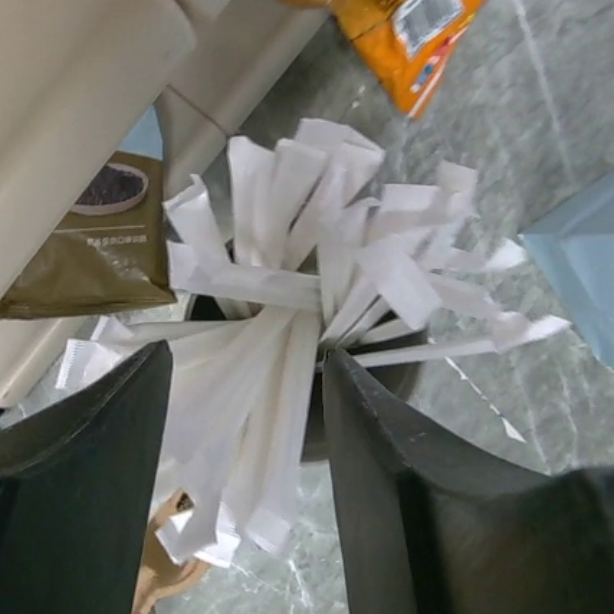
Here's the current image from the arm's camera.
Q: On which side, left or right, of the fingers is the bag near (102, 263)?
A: I'm going with left.
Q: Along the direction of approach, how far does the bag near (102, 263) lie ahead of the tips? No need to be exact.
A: Estimated 5 in.
